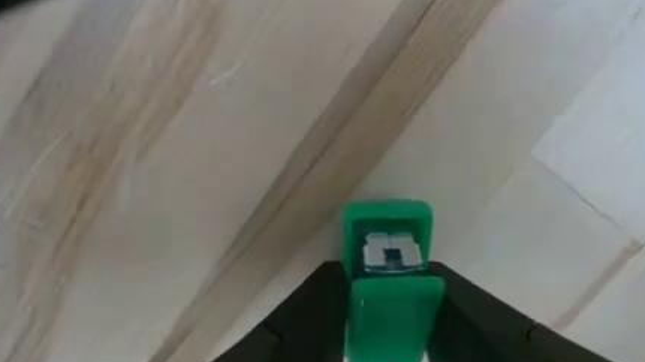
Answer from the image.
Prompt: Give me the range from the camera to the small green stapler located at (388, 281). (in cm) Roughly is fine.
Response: 9 cm, roughly.

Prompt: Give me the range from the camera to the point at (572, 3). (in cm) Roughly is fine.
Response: 10 cm, roughly.

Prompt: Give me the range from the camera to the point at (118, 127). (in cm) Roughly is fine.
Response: 10 cm, roughly.

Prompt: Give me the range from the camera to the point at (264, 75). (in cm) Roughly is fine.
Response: 10 cm, roughly.

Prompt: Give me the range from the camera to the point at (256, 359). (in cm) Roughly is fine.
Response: 6 cm, roughly.

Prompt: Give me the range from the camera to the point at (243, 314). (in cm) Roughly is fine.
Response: 11 cm, roughly.

